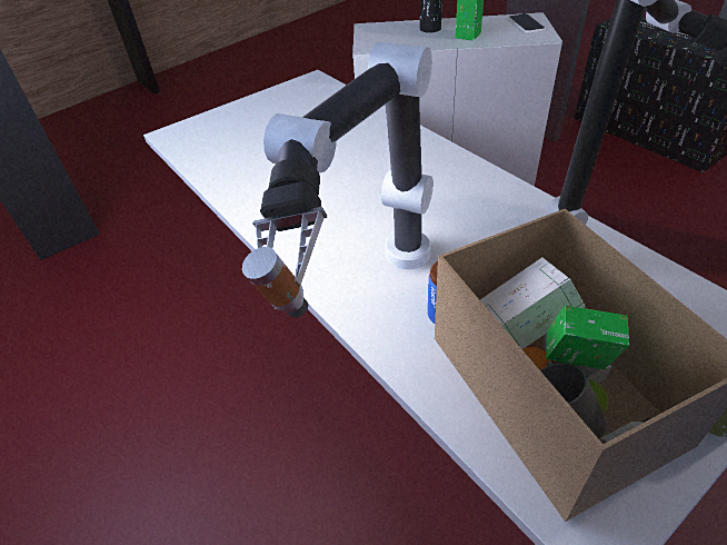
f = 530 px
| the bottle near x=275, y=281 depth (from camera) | 63.1 cm. |
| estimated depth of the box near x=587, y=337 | 72.3 cm. |
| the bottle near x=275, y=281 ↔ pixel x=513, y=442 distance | 48.5 cm. |
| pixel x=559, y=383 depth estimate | 83.2 cm. |
